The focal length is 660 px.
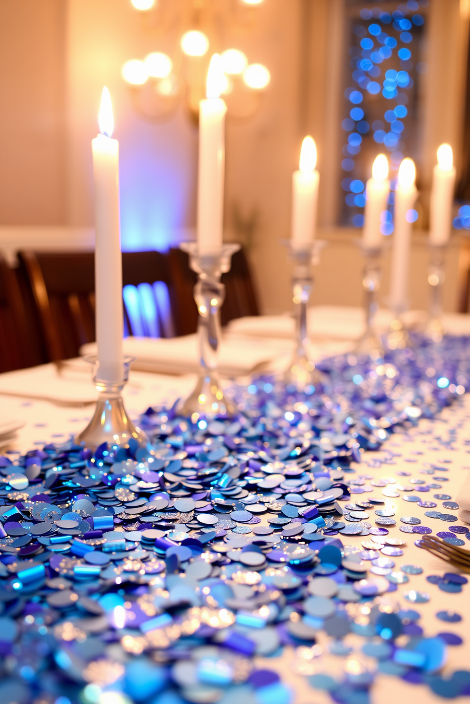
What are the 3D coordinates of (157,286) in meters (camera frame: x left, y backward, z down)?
(0.23, -1.98, -0.19)

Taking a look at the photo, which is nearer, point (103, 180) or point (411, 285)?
point (103, 180)

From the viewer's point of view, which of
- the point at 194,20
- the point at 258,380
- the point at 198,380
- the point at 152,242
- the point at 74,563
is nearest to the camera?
the point at 74,563

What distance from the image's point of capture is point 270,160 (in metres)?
4.56

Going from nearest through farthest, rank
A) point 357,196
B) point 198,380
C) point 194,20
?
point 198,380, point 194,20, point 357,196

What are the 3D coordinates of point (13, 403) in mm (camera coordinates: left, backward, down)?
(323, -966, 75)

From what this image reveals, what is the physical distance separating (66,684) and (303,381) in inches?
29.8

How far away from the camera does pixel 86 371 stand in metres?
1.17

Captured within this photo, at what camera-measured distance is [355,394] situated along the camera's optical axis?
1061mm

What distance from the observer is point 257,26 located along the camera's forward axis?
4293mm

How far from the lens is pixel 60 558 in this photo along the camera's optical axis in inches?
18.6

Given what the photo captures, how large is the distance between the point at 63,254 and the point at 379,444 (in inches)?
43.6

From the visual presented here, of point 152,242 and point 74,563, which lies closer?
point 74,563

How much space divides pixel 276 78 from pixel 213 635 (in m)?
4.50

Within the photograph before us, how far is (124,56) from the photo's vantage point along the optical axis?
11.2 feet

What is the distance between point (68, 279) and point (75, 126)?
5.79 ft

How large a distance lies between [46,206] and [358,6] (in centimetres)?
264

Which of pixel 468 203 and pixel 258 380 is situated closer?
pixel 258 380

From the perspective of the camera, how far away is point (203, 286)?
87 centimetres

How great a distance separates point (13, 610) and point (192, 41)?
8.54ft

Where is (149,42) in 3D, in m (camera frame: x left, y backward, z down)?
(0.46, -3.59, -1.68)

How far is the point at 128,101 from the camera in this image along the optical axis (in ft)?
11.6

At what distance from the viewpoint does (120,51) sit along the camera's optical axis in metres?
3.39
